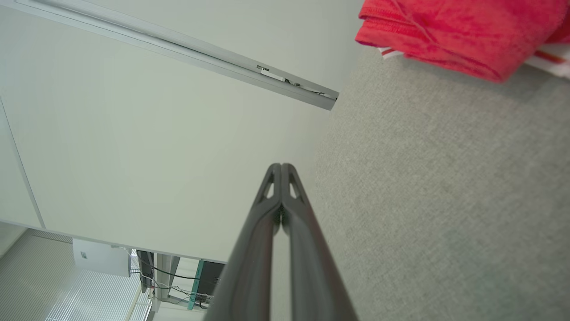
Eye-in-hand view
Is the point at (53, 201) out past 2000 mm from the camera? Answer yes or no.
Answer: no
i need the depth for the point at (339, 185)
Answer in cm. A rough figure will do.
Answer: Its depth is about 27 cm.
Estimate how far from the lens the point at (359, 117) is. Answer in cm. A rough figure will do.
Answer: Roughly 27 cm from the viewpoint.
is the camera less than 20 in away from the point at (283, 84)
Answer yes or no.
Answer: no
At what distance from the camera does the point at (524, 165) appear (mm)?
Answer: About 107 mm from the camera.
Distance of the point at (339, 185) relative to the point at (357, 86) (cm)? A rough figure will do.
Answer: Roughly 15 cm.
